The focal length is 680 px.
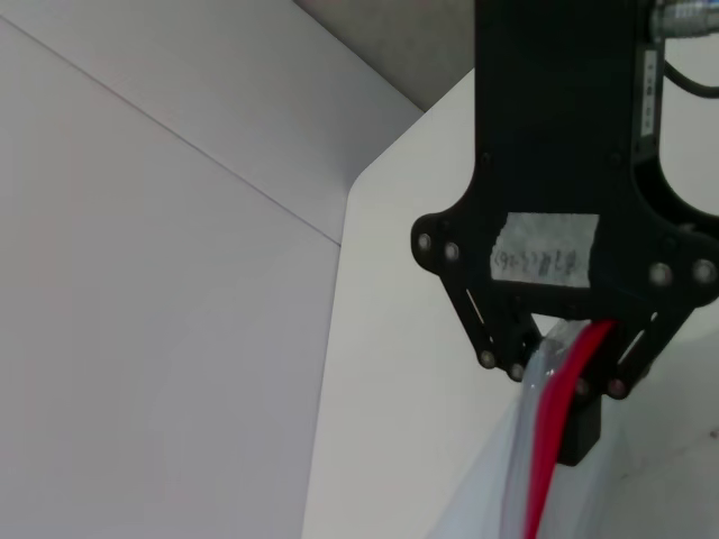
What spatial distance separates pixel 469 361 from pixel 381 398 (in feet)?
0.29

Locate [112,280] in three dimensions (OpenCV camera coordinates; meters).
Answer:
(-0.159, 0.005, 0.459)

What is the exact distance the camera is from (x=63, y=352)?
416mm

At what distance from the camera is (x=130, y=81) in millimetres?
547

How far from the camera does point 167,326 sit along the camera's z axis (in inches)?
18.47

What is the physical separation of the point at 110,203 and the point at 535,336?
15.62 inches

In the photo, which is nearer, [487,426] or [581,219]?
[581,219]

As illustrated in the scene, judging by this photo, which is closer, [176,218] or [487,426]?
[487,426]

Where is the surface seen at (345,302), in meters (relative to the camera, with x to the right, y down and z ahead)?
(-0.005, 0.025, 0.563)

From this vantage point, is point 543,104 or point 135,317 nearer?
point 543,104

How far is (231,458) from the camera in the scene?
1.486 ft

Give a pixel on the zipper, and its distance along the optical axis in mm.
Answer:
[549,448], 136 mm

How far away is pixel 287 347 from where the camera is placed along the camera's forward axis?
1.726 feet

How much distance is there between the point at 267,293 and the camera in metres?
0.54

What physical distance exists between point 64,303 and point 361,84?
43.9cm

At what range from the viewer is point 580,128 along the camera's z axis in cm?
12.7

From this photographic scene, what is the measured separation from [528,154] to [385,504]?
0.967 feet

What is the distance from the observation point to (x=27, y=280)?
0.42 meters
